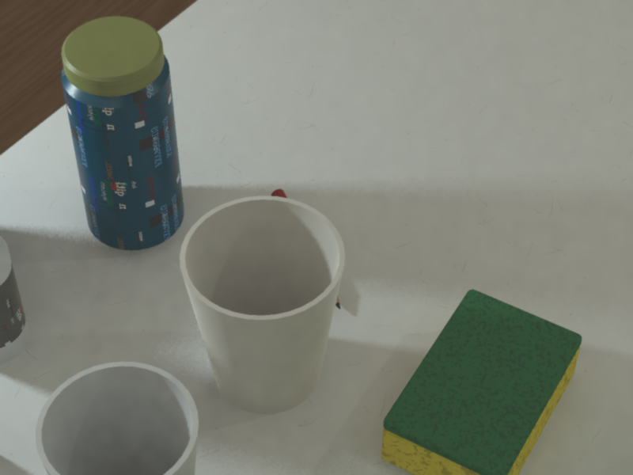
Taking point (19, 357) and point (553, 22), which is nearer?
point (19, 357)

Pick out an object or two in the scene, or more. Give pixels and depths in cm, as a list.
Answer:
- cup (262, 279): 81.6 cm
- sponge (481, 392): 77.0 cm

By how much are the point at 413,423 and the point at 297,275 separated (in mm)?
116

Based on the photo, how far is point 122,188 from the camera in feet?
2.76

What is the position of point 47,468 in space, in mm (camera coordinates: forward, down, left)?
(651, 110, 129)

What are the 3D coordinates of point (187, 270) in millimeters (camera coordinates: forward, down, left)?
(746, 18, 71)

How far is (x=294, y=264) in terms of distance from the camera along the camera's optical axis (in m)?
0.80

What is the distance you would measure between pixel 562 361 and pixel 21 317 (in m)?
0.32

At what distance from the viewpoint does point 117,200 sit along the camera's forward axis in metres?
0.85

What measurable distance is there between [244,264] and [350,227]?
0.12 meters

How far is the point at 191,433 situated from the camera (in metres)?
0.66

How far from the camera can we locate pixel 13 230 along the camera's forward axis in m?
0.90

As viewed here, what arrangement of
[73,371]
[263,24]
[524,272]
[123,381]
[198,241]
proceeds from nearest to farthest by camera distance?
[123,381] < [198,241] < [73,371] < [524,272] < [263,24]

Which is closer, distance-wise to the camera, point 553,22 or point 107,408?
point 107,408

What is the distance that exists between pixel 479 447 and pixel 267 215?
178 millimetres

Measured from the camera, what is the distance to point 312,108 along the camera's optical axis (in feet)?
3.23

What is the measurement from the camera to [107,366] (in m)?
0.69

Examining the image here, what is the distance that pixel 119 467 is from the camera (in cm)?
74.2
